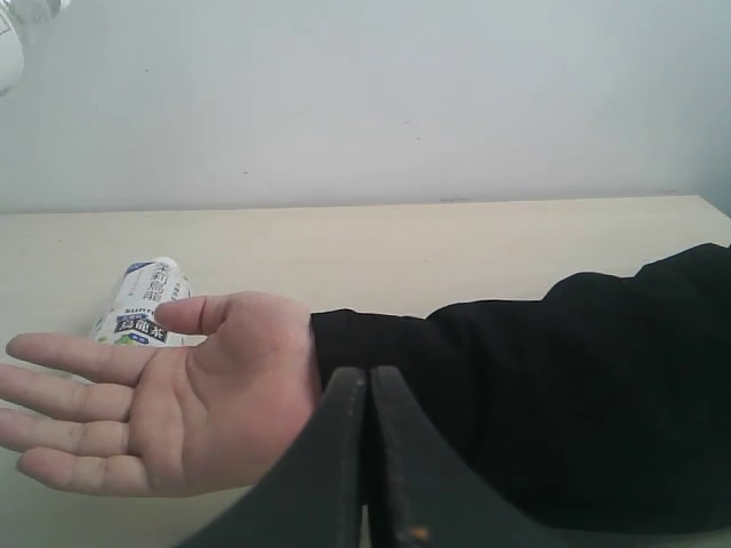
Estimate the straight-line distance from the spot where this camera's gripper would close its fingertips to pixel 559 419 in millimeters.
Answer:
134

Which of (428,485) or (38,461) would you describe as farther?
(38,461)

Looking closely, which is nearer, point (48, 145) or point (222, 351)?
point (222, 351)

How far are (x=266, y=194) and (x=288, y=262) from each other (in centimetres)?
16.8

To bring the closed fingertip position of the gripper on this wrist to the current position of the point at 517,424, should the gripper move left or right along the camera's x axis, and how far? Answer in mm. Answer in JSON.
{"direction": "right", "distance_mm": 62}

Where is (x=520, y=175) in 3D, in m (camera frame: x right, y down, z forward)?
(0.200, -0.098, 0.723)

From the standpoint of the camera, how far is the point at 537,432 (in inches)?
8.81

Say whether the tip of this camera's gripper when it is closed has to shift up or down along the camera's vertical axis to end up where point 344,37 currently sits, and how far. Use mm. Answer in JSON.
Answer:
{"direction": "up", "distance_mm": 269}

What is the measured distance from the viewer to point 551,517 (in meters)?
0.235

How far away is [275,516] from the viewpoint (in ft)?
0.215

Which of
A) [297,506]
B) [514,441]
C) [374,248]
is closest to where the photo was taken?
[297,506]

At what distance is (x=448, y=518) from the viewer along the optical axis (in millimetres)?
67

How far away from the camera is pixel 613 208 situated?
27.00 inches

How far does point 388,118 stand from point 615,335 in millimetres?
485

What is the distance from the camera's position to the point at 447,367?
0.765ft

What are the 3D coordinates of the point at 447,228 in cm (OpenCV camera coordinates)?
(9.4, -2.5, 63.5)

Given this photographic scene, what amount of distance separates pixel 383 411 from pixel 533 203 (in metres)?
0.637

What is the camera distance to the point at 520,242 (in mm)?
603

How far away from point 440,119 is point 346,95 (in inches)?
4.57

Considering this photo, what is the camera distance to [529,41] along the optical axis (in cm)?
63.7

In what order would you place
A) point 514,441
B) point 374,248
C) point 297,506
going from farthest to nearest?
point 374,248 > point 514,441 > point 297,506

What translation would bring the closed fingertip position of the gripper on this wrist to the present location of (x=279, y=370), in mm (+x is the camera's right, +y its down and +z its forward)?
(-35, 19, 119)

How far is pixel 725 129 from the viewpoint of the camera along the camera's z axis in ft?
2.344

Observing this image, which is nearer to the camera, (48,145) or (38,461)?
(38,461)

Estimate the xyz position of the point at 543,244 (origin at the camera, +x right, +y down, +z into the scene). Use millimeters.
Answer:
(190, -7, 600)

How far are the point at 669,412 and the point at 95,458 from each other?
0.790ft

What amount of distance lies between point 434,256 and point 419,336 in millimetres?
337
